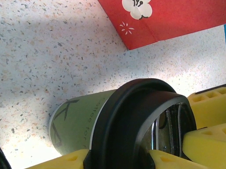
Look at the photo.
> aligned with the cup near column 77, row 122 within 0.04 m? Return a boolean.
True
> How far to go forward till I'm level with the cup near column 77, row 122, in meters? Round it. Just the number.
0.03
